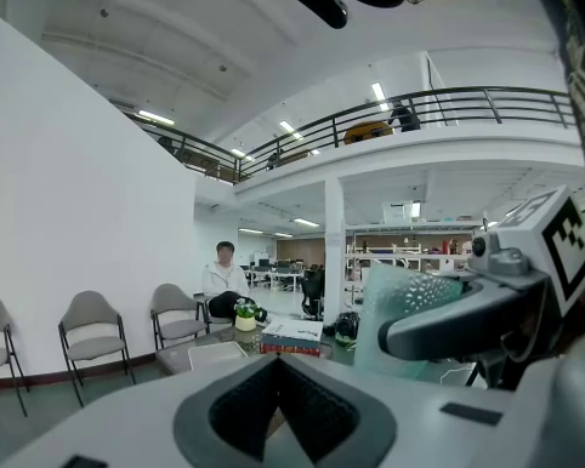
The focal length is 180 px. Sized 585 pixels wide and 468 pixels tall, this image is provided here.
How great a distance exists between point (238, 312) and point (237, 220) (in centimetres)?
509.9

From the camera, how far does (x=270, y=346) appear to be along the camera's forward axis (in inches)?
27.87

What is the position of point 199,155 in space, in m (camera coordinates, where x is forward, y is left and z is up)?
(3.811, 2.069, 1.852)

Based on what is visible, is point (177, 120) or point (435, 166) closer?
point (435, 166)

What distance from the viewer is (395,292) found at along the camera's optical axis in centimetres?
11.1

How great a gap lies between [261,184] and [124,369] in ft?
12.101

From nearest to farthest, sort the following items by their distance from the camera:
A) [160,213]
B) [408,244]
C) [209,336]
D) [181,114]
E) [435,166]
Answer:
1. [209,336]
2. [160,213]
3. [435,166]
4. [181,114]
5. [408,244]

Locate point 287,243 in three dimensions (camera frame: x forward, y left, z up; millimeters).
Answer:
(6993, 205, -342)

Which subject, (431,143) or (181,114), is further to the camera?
(181,114)

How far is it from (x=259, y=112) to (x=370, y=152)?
347.3 centimetres

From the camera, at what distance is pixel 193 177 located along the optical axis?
6.411ft

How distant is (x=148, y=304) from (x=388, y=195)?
16.330ft

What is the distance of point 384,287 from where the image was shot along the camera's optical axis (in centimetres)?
12.0

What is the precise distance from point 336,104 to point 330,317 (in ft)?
19.832

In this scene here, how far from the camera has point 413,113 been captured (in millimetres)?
2356

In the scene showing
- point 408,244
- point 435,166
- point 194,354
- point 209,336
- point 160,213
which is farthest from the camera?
point 408,244

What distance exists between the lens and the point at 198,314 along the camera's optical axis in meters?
1.609

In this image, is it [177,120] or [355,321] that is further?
[177,120]

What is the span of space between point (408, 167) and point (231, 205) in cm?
360.9

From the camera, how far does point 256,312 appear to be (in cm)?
99.4

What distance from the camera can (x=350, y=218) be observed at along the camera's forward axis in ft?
20.385

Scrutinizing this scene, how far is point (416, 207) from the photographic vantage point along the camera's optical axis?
386.2 centimetres

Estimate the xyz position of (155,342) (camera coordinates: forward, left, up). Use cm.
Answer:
(123.5, 126.3, -97.2)
